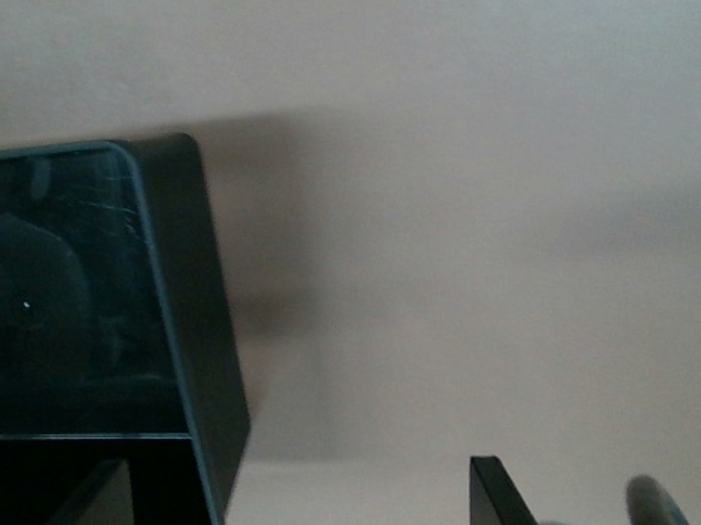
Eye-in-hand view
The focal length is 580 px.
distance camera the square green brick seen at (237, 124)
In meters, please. This image doesn't seem to have a square green brick in it.
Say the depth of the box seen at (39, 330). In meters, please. Approximately 0.389 meters.
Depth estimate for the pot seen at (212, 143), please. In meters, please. This photo doesn't show any pot.
